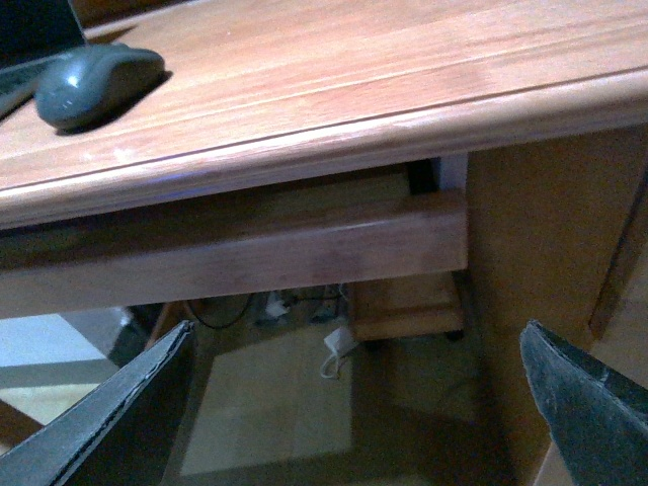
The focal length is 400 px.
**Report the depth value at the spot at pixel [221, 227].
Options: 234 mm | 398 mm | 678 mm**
234 mm

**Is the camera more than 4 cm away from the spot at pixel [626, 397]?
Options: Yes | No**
Yes

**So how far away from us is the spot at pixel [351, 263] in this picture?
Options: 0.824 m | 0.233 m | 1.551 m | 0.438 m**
0.233 m

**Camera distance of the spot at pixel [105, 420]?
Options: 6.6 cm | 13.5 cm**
6.6 cm

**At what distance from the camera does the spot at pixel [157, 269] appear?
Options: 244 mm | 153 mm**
244 mm

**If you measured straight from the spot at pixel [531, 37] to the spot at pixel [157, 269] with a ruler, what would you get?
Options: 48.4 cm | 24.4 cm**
24.4 cm

